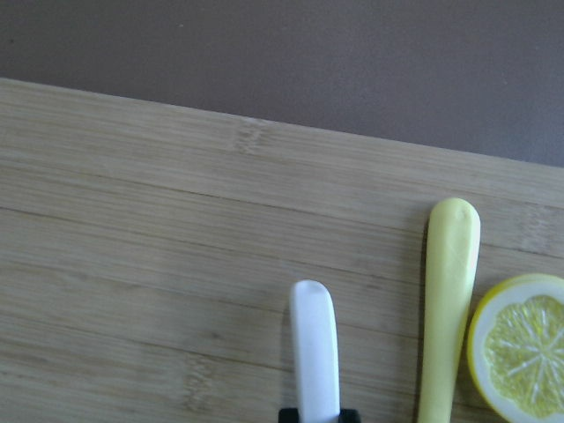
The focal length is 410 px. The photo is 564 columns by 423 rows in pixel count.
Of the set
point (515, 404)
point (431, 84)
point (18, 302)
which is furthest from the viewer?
point (431, 84)

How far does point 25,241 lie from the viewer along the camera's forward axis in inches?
7.17

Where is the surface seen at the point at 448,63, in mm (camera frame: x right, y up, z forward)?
(88, 78, 217)

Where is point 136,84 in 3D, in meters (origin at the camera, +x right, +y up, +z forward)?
(-0.078, 0.067, 0.216)

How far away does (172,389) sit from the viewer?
0.17 meters

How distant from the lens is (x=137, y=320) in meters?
0.17

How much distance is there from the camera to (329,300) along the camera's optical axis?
0.531 feet

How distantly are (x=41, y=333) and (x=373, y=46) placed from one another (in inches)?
8.37

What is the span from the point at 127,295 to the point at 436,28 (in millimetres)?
209

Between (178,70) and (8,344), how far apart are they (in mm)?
152

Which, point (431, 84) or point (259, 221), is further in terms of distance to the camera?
point (431, 84)

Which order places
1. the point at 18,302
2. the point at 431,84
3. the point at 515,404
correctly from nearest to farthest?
the point at 515,404 < the point at 18,302 < the point at 431,84

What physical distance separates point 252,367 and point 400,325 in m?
0.07

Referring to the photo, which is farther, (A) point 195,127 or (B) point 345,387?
(A) point 195,127

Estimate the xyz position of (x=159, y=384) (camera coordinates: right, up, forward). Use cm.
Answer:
(-5.2, -7.3, 16.9)

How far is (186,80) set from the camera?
8.51 inches

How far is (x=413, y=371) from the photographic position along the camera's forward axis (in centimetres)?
16.8

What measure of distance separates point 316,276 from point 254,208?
4.1 cm

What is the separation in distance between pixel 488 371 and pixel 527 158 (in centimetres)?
11.0

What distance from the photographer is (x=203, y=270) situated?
0.18 meters

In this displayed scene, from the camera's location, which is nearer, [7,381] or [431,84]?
[7,381]

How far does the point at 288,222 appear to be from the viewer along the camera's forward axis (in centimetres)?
18.3

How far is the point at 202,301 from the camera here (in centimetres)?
17.6
